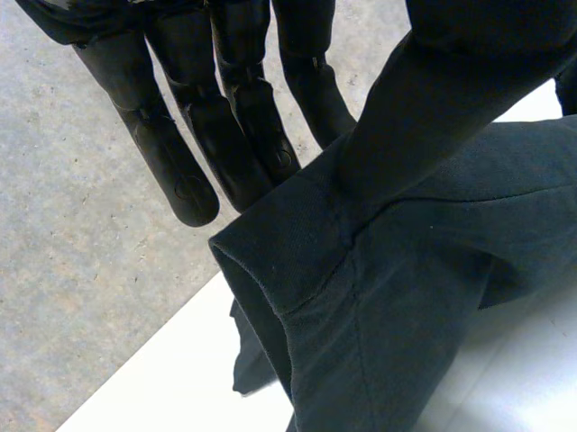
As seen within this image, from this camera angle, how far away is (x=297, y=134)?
76.0 centimetres

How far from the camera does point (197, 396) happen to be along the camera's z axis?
40.7cm

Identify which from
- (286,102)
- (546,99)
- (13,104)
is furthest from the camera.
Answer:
(286,102)

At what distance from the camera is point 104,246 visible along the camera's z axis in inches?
24.24

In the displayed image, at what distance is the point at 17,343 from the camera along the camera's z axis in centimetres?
57.1

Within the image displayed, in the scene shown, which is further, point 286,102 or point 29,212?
point 286,102

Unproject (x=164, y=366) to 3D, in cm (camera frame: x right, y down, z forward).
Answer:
(-18.5, 22.0, 52.2)

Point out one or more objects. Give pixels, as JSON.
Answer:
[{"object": "cloth", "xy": [406, 297]}]

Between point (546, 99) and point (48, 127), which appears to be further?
point (48, 127)

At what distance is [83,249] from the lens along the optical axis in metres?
0.602

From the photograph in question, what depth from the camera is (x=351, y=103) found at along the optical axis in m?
0.811

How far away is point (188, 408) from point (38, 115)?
505mm

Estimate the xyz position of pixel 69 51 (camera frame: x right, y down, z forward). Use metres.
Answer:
(-0.360, -0.275, 0.576)

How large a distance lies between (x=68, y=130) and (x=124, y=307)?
0.319 metres

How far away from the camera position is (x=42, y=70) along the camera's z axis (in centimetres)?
56.0

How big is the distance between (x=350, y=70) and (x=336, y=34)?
0.082 m

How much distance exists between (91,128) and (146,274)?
271 millimetres

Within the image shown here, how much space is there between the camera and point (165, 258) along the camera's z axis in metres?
0.661
